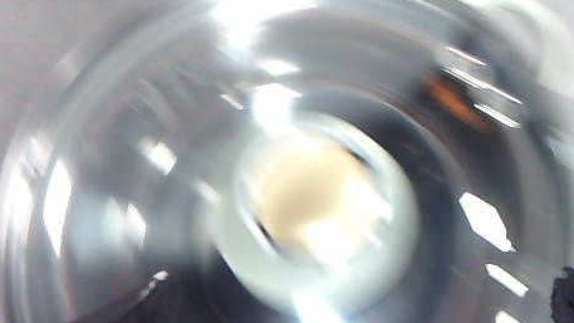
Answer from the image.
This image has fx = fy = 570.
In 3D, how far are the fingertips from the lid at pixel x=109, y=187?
Roughly 6.9 in.
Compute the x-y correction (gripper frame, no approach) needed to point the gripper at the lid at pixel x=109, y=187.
Left by 4.6 in; down by 1.0 in.
